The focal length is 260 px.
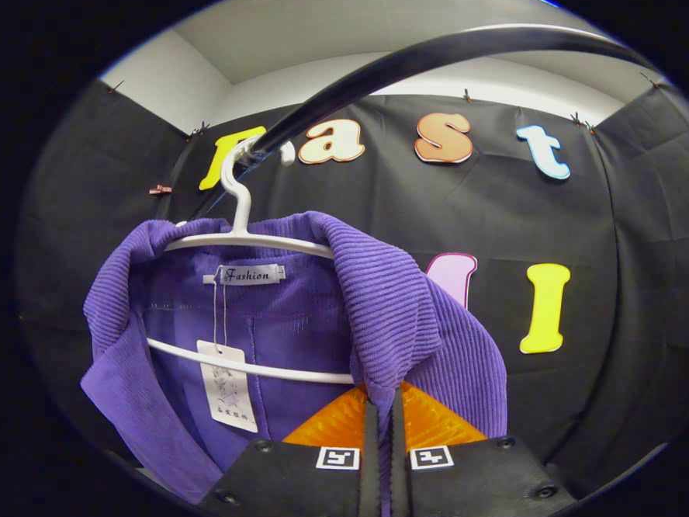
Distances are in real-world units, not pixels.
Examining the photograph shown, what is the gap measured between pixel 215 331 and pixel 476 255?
59.3 cm

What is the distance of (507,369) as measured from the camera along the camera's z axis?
18.49 inches

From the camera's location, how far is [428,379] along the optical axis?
0.414 feet

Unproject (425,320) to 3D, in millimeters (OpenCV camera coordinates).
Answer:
(45, 39, 129)

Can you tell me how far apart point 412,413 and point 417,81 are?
124.8 centimetres

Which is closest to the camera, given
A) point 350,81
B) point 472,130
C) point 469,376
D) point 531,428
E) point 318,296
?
point 350,81

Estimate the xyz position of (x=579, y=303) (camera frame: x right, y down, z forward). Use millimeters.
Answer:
(644, 139, 447)

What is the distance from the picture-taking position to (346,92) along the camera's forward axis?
97mm

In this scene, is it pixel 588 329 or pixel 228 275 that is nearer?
pixel 228 275

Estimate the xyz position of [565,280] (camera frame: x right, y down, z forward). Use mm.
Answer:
(593, 63, 474)

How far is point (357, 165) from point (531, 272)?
0.615 meters

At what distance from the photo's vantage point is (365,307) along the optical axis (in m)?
0.117

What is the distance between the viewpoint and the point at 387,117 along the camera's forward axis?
2.478ft

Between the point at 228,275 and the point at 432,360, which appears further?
the point at 228,275

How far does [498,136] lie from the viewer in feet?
2.091

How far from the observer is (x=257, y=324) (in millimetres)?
170

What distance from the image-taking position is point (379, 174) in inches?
27.48

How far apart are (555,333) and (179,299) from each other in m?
0.770

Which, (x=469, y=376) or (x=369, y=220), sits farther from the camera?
(x=369, y=220)

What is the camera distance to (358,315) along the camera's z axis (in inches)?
4.57

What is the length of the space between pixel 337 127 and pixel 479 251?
2.224ft

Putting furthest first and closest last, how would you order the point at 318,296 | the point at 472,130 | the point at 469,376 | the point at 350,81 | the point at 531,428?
the point at 472,130, the point at 531,428, the point at 318,296, the point at 469,376, the point at 350,81

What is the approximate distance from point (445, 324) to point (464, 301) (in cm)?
46.6
